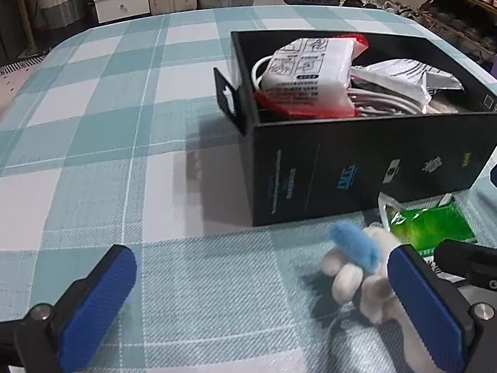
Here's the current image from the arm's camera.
gripper opening for the blue ear at <355, 243> (cm) = 1.4
more remote of the green packet and the white plush toy = green packet
measured depth of the black rectangular cardboard box at <314, 168> (cm) = 14.8
